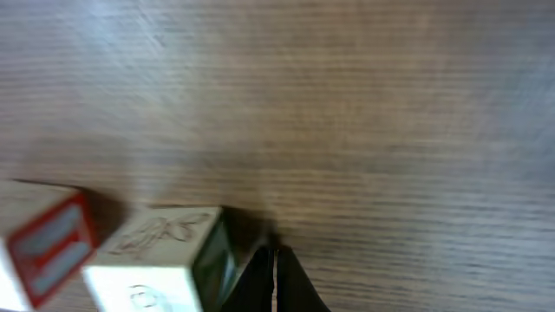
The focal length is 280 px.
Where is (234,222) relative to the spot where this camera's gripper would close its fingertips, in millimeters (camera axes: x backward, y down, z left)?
(-3, -12, 14)

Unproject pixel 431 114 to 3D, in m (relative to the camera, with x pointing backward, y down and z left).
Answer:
(-0.075, -0.011, -0.042)

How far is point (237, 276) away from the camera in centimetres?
10.3

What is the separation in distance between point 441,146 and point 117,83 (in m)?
0.096

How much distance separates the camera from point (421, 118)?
0.249ft

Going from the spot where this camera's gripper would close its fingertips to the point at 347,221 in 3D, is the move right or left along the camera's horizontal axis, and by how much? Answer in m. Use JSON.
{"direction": "right", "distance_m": 0.024}

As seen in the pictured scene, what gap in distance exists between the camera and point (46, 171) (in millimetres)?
101

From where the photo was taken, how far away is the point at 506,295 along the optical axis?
93 millimetres

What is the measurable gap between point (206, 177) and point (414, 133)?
0.211 ft

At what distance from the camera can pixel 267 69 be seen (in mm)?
77

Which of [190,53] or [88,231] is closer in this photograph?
[190,53]

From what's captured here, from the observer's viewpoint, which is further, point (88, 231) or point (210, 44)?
point (88, 231)

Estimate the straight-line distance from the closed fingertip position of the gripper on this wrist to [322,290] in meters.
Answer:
0.025

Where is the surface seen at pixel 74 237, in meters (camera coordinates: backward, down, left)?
(-0.097, 0.029, 0.070)

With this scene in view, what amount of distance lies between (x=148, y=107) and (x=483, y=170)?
100mm

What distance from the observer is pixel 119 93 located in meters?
0.085

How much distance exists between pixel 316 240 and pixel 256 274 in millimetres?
31

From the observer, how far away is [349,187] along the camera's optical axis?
8.7 centimetres

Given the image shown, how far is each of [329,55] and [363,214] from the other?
0.164ft

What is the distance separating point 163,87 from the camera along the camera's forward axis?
8.3 cm

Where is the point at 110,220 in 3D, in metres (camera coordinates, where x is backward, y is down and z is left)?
(-0.105, 0.025, 0.062)

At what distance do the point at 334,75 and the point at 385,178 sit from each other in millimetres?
34

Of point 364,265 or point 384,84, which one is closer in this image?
point 384,84

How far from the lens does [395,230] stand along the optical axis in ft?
0.295
